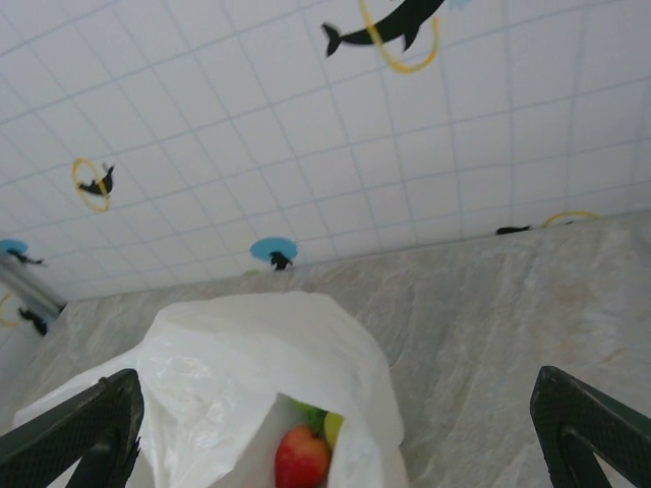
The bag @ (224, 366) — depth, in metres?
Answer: Around 0.24m
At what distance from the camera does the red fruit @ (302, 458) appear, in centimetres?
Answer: Around 41cm
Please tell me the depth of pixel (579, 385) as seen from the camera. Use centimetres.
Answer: Around 8cm
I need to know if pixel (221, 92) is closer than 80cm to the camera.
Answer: Yes
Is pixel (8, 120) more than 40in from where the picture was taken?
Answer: No
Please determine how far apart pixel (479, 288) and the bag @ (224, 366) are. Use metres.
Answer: Around 0.40m
